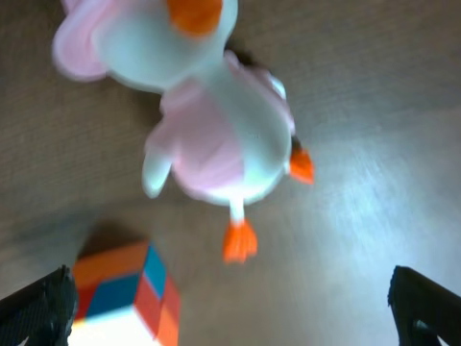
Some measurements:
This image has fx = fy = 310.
Relative to the point where the closed fingertips meet, find the position of the pink toy along the camera axes x right, y down, z forward. Give the answer in cm. (-0.1, -4.5, 1.4)
